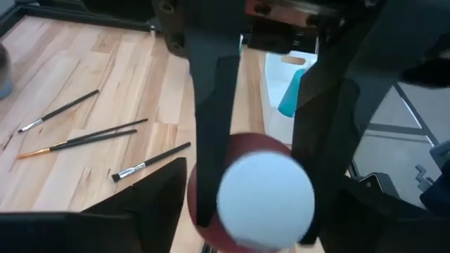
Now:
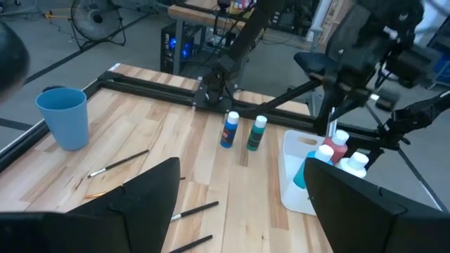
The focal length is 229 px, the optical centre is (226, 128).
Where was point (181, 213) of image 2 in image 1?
[145, 162]
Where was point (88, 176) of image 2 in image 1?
[19, 131]
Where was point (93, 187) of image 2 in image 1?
[28, 145]
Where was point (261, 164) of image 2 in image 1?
[241, 94]
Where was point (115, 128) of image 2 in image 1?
[51, 67]
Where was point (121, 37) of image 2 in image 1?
out of view
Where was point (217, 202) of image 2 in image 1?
[189, 143]
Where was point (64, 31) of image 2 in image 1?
out of view
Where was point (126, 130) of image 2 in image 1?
[67, 68]
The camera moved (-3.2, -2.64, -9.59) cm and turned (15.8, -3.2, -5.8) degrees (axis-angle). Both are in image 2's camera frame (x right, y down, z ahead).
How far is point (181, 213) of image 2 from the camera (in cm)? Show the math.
In image 1: (145, 162)
Lens distortion: small
With the camera's turn undone = (145, 162) rotated by (-15.8, 3.2, 5.8) degrees = (147, 221)
Disparity in x = 147 - 181 = -34 px
Pixels from centre = 147 - 226 = -79 px
Depth = (focal length * move right - pixels from centre * move ahead) / disparity = (229 * (-3.2) - (-79) * (-9.59)) / (-34) = (-732.8 - 757.61) / (-34) = -1490.41 / (-34) = 43.8 cm
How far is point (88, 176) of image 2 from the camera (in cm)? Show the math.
In image 1: (19, 131)
Lens distortion: small
With the camera's turn undone = (19, 131) rotated by (-15.8, 3.2, 5.8) degrees = (33, 174)
Disparity in x = 33 - 88 = -55 px
Pixels from centre = 33 - 226 = -193 px
Depth = (focal length * move right - pixels from centre * move ahead) / disparity = (229 * (-3.2) - (-193) * (-9.59)) / (-55) = (-732.8 - 1850.87) / (-55) = -2583.67 / (-55) = 47.0 cm
